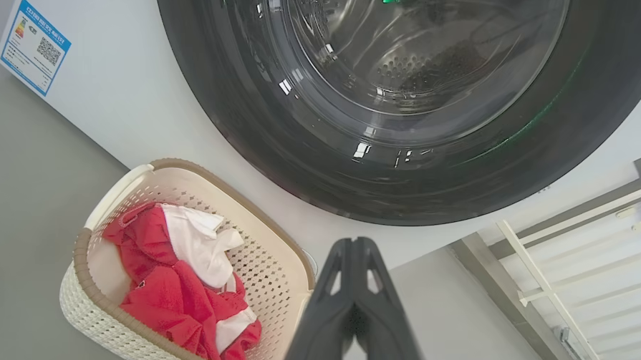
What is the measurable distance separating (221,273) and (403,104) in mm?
337

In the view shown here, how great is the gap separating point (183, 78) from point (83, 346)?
1.078 feet

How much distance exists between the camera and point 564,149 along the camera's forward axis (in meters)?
0.337

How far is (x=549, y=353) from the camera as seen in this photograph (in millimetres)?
1557

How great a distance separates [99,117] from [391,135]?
1.294 ft

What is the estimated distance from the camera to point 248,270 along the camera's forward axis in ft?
1.815

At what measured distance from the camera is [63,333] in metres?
0.399

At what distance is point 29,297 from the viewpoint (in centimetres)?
39.6

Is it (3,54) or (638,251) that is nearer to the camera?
(3,54)

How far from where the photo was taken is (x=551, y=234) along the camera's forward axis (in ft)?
4.809

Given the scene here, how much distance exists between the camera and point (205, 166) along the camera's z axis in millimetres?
504

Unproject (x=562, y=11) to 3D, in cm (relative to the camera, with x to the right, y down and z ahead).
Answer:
(22.2, -15.5, 30.0)

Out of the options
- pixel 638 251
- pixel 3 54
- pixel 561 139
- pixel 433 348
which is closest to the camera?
pixel 561 139

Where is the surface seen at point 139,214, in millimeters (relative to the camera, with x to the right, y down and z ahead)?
(-227, 44, 457)

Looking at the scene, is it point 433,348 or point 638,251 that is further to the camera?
point 638,251

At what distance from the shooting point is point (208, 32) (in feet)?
1.178

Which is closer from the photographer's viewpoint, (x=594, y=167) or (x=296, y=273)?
(x=594, y=167)

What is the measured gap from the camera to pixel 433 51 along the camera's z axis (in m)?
0.386

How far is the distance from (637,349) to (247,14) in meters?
2.341

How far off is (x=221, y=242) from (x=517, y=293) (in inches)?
63.52

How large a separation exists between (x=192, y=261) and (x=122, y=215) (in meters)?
0.102

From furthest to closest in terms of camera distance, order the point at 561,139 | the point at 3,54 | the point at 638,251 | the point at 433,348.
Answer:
the point at 638,251, the point at 433,348, the point at 3,54, the point at 561,139

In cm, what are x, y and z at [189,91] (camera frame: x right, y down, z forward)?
(-15.8, -10.7, 44.2)
